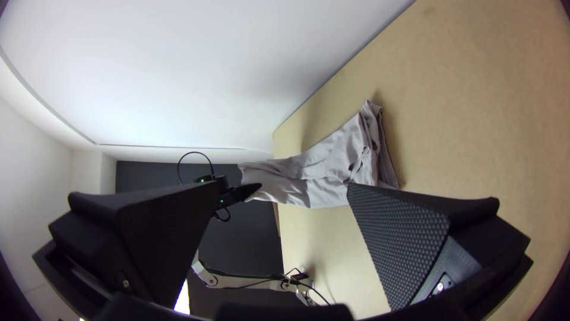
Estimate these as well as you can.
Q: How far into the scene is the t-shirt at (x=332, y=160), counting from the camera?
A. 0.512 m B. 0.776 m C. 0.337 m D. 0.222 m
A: A.
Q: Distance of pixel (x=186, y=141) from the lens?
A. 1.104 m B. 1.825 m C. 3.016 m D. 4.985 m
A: A.
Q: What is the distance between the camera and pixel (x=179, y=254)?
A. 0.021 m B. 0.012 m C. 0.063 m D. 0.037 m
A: C.
